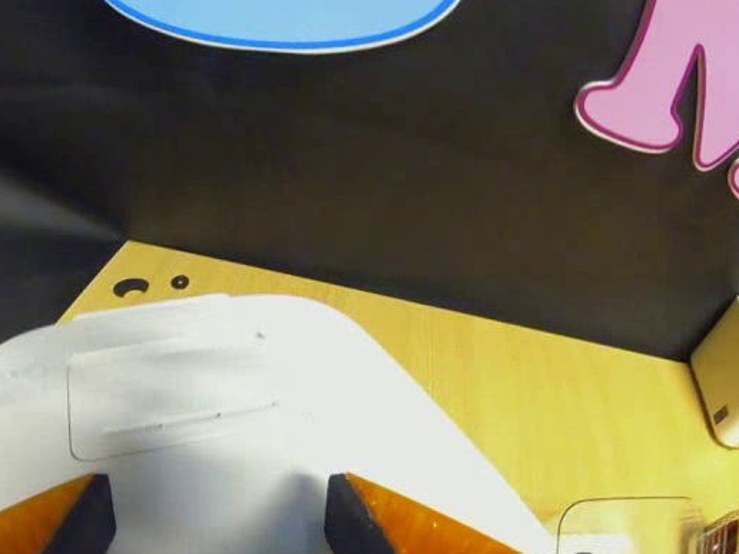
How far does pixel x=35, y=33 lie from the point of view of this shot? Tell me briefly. The distance from the camera to pixel x=35, y=33 is 10.4 in.
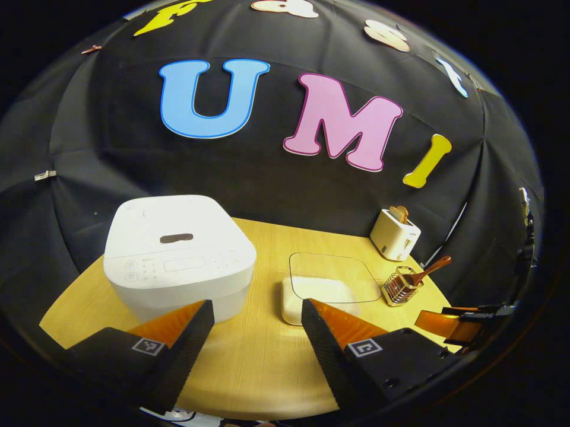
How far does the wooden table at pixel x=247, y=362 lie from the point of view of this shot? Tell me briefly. The distance from the camera to the wooden table at pixel x=247, y=362 is 9.3 in.
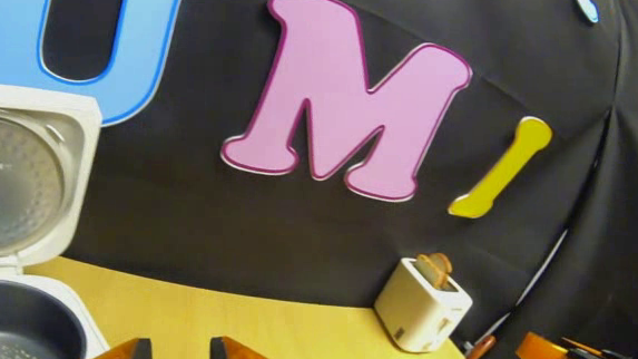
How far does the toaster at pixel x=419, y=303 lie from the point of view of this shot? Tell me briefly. The distance from the camera to the toaster at pixel x=419, y=303 is 28.1 in.
